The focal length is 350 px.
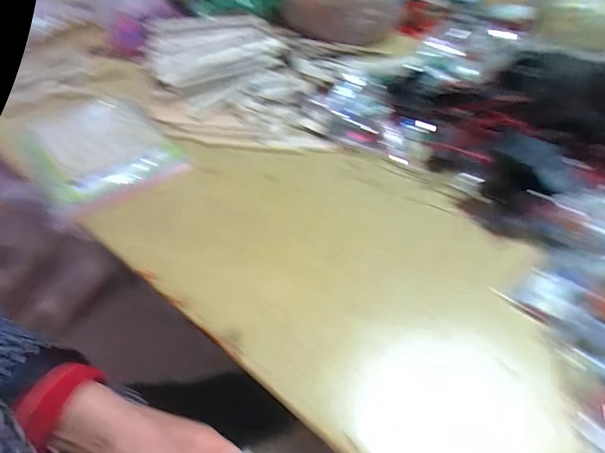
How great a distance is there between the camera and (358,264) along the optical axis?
336 millimetres

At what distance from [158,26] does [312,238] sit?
545mm

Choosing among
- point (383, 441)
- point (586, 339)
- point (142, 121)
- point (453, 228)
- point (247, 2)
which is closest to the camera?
point (383, 441)

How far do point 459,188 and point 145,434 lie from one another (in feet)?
1.306

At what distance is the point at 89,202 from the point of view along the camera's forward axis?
397mm

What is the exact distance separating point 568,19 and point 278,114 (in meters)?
0.507

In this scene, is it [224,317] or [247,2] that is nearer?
[224,317]

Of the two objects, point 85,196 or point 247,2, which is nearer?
point 85,196

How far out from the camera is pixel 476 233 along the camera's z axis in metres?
0.366

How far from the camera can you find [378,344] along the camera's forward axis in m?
0.285

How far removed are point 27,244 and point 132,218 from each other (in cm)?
117.9

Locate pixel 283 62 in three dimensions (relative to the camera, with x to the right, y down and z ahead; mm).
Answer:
(-35, -307, 649)

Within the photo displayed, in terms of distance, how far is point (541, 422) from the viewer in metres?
0.244

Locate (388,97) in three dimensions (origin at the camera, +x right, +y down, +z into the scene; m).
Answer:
(0.117, -0.176, 0.472)

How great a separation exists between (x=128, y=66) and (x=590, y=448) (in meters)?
0.826

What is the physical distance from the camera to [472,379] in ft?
0.858

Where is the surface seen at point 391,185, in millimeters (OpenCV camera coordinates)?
(110, -51, 430)

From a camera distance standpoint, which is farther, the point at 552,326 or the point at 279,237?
the point at 279,237

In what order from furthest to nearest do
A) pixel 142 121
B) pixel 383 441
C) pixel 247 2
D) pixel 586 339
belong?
pixel 247 2
pixel 142 121
pixel 586 339
pixel 383 441

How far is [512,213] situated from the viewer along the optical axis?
1.189 feet

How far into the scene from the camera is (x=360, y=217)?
38.5 centimetres

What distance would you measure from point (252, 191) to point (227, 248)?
0.093m

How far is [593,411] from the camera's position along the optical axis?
0.240 m
